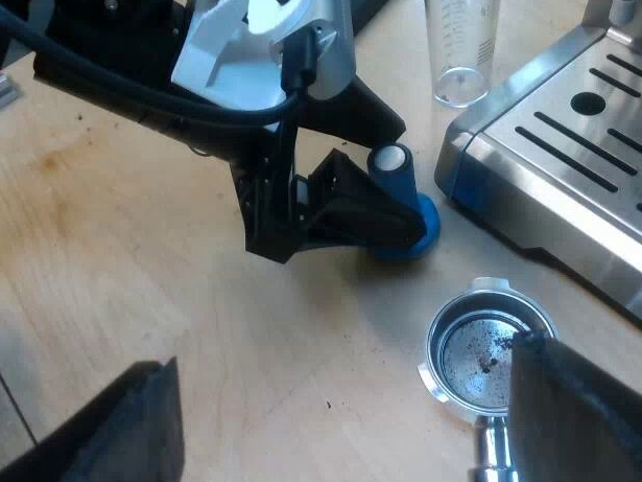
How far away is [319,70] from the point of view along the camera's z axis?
266mm

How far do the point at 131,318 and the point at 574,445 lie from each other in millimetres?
350

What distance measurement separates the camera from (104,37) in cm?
25.5

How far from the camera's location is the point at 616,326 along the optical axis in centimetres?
34.6

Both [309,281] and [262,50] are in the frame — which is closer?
[262,50]

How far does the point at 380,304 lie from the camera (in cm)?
37.7

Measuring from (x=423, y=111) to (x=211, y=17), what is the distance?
237 millimetres

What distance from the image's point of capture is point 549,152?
0.35 m

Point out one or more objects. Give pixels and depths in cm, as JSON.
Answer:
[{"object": "metal holder", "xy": [481, 352], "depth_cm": 30.2}]

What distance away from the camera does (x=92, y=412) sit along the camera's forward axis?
0.283ft

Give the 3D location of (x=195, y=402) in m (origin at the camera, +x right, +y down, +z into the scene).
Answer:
(-0.071, 0.091, 0.363)

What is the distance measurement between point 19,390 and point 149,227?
129mm

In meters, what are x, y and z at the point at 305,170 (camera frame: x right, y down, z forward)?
(-0.011, -0.049, 0.447)

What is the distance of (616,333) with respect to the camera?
1.127 ft

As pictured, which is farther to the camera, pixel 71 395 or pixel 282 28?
pixel 71 395

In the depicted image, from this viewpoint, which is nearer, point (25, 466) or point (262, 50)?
point (25, 466)

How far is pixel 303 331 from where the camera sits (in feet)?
1.23

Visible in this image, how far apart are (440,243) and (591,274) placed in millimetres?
94
